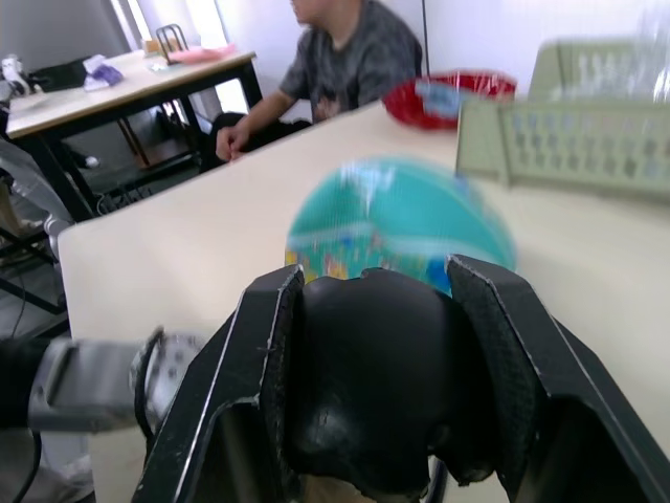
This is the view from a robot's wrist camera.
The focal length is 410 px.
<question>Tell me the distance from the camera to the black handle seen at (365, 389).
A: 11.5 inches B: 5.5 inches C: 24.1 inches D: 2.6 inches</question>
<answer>D</answer>
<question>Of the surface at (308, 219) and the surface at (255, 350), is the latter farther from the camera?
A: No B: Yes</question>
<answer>A</answer>
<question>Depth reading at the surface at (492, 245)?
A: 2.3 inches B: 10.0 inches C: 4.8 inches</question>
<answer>B</answer>
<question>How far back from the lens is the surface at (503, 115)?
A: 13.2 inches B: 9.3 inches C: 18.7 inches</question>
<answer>C</answer>
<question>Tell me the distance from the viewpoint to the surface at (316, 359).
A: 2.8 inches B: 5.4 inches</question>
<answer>A</answer>
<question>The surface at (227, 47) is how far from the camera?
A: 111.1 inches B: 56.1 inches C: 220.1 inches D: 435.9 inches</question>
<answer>B</answer>
